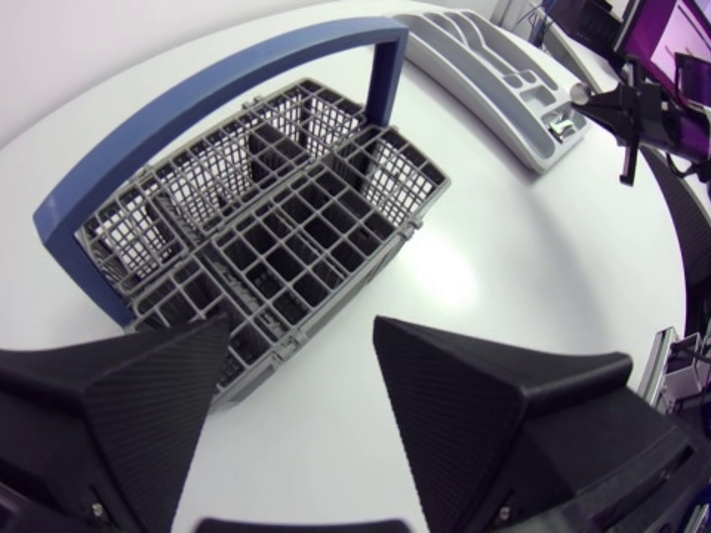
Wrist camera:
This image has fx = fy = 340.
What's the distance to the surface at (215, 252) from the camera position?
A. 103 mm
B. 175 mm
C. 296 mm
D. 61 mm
B. 175 mm
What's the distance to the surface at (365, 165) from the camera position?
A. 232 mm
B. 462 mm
A. 232 mm
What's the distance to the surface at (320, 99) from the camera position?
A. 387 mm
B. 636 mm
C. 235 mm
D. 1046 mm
C. 235 mm
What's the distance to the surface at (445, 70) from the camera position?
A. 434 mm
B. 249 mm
A. 434 mm
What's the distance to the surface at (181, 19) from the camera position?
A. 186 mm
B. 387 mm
B. 387 mm
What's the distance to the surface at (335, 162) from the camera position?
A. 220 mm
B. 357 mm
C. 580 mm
A. 220 mm
